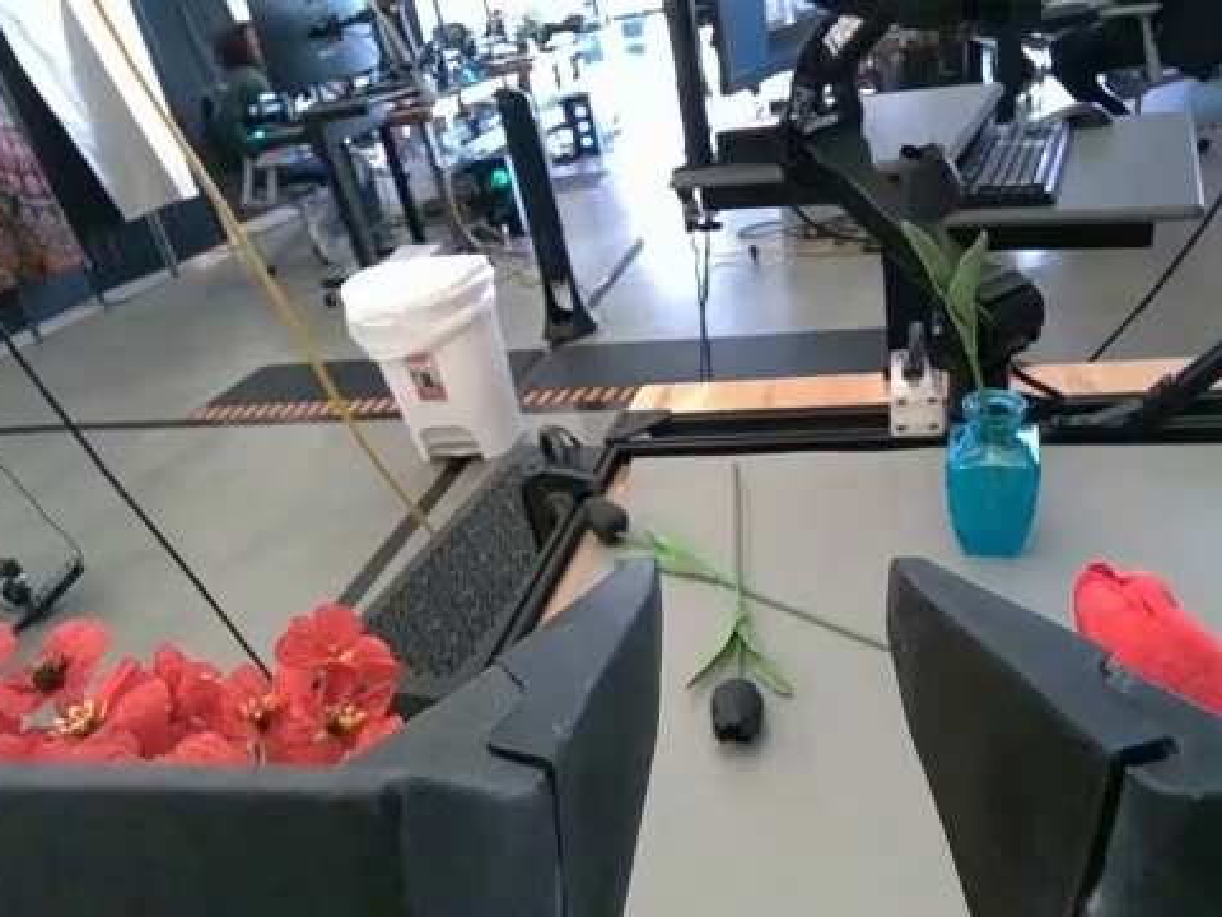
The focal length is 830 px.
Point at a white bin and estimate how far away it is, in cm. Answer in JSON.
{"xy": [421, 301], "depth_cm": 232.3}
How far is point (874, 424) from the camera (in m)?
0.833
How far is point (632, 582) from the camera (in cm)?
9.5
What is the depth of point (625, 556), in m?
0.722
